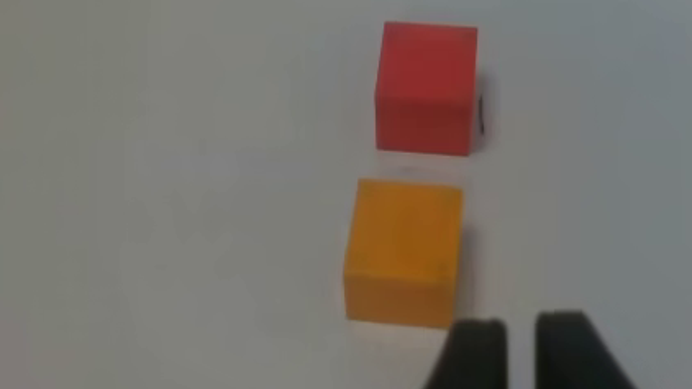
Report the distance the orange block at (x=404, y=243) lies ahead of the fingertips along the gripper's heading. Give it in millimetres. Something like 217 mm.
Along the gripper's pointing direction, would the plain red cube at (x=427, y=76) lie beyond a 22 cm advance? yes
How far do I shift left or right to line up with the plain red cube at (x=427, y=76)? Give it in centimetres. 1.5 cm left.
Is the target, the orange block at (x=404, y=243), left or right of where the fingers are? Confirmed: left.
